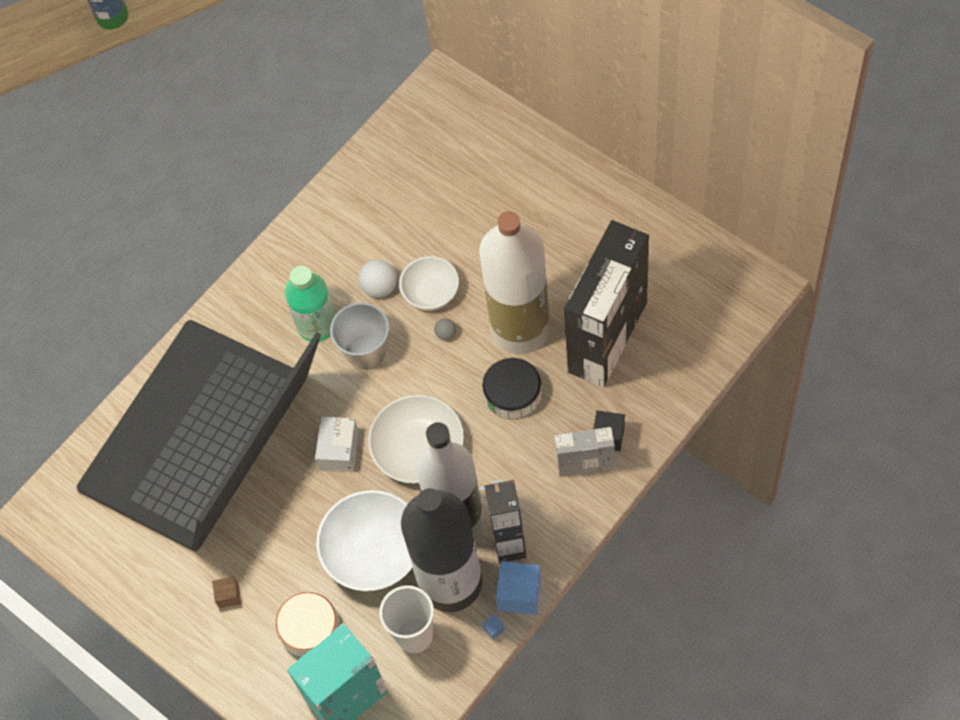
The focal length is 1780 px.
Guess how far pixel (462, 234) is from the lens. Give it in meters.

2.70 m

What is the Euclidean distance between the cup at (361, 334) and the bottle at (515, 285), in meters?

0.32 m

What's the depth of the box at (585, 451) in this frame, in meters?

2.44 m

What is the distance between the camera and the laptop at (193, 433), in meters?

2.57 m

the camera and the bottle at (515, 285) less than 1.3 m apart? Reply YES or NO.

NO

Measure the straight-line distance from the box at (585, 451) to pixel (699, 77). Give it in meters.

0.53 m

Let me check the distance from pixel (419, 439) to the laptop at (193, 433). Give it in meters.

0.33 m

